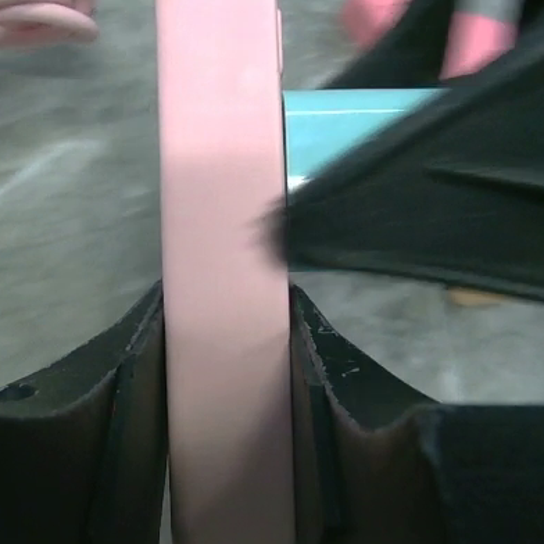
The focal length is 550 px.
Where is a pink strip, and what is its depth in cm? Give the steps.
Position in the image: (226, 317)
Opposite edges: (163, 229), (263, 226)
Span in pixels = √((263 − 163)² + (229 − 226)²) = 100 px
Physical span ≈ 2.1 cm
Distance from the camera = focal length × physical span / span in pixels = 550 × 2.1 / 100 = 11.6 cm
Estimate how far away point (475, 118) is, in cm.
10.3
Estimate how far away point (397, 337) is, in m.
0.29
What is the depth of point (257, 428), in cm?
11.2
